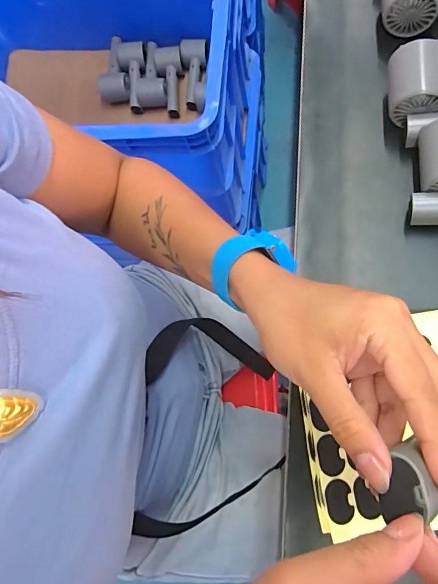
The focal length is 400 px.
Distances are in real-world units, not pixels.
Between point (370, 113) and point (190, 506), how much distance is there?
450mm

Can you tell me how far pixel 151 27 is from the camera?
874 mm

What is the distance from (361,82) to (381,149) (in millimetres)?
82

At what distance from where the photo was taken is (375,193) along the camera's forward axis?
1.157 feet

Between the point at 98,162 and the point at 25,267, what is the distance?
13.6cm

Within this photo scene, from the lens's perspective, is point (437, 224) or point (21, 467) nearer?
point (21, 467)

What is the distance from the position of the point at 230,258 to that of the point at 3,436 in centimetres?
14.2

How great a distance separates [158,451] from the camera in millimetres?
399

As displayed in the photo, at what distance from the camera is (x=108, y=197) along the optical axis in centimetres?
33.5

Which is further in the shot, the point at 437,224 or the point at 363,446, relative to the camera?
the point at 437,224

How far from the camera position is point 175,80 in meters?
0.904

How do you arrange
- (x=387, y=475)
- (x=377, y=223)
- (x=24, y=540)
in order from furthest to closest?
(x=377, y=223) → (x=24, y=540) → (x=387, y=475)

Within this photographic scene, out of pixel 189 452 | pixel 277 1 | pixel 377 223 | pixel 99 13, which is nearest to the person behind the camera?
pixel 377 223

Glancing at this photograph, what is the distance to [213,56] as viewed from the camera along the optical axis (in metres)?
0.516

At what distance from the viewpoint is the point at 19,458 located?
20.8 centimetres

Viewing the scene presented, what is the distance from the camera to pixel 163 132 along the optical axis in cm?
49.2

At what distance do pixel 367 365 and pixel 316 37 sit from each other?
38.3 centimetres

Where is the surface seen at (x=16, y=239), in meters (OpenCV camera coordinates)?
(-0.095, -0.027, 0.216)

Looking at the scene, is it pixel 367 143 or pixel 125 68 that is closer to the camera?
pixel 367 143

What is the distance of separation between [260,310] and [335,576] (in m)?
0.120

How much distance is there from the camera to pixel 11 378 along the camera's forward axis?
211mm

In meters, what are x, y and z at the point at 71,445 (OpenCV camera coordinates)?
(-0.069, 0.075, 0.219)

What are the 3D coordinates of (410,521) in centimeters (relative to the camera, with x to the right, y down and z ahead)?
(8.0, 9.3, 15.7)
